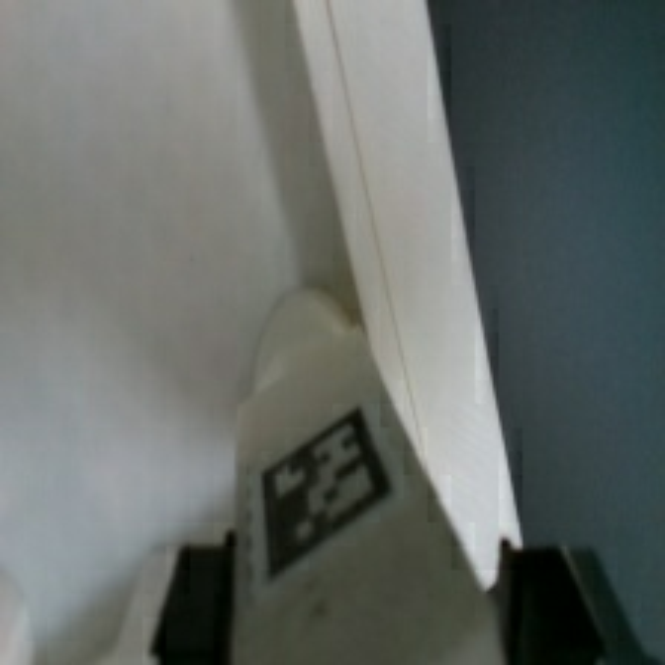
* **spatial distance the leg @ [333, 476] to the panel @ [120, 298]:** 3.3 in.
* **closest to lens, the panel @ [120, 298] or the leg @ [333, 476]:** The leg.
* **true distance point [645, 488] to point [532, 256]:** 2.7 in.
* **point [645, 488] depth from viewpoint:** 6.6 in.
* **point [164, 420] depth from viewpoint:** 5.6 in.
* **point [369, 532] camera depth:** 2.7 in.
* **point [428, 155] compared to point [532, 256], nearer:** Point [428, 155].
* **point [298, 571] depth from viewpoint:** 3.0 in.
